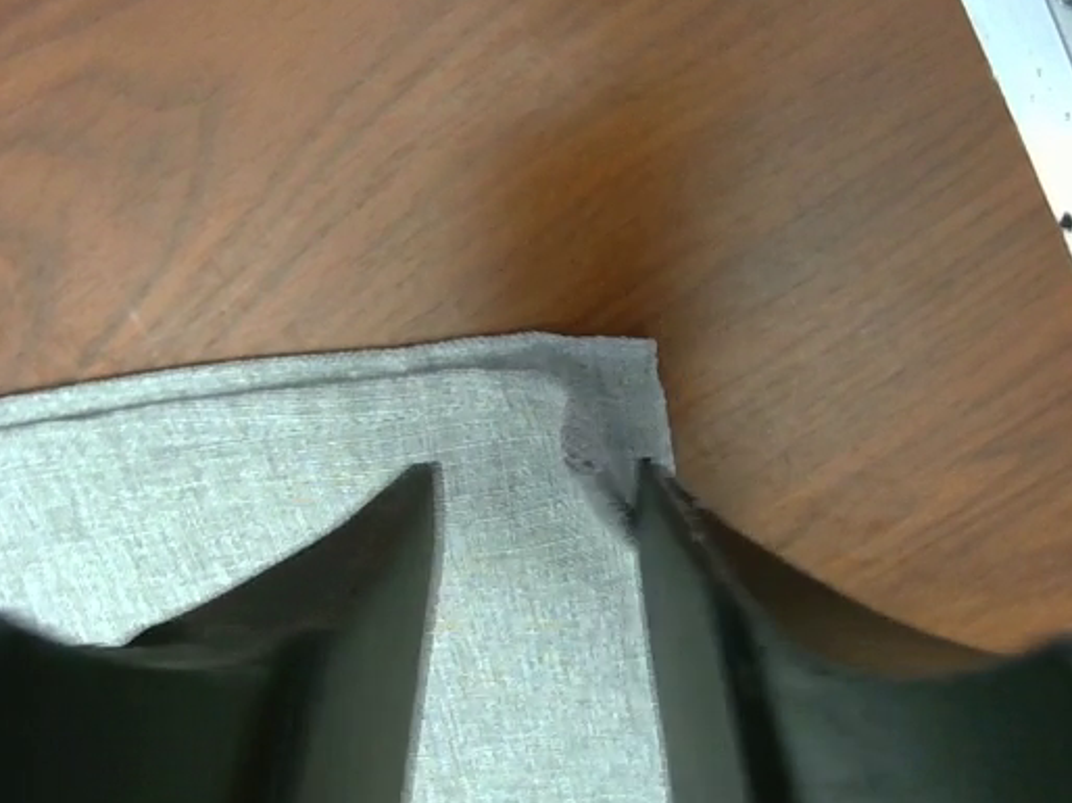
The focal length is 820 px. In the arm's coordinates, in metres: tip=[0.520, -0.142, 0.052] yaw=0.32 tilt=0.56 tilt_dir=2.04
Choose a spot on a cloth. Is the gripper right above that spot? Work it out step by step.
Cloth: pixel (88, 509)
Spot straight below the gripper: (549, 415)
Gap right in the image ≈ -0.115 m
Gap up in the image ≈ -0.030 m
Image right, in the arm's axes = (cos(yaw), sin(yaw)) = (cos(0.32), sin(0.32)) = (0.949, 0.315)
Image up, in the arm's axes = (-sin(yaw), cos(yaw)) = (-0.315, 0.949)
Move = gap right × image right + gap up × image up = -0.115 × (0.949, 0.315) + (-0.030) × (-0.315, 0.949) = (-0.100, -0.065) m
New position = tip + move = (0.520, -0.142) + (-0.100, -0.065) = (0.420, -0.207) m
Distance to move = √((-0.100)² + (-0.065)²) = 0.119 m
Lined up (within 0.02 m)? 0.119 ≥ 0.02, so no
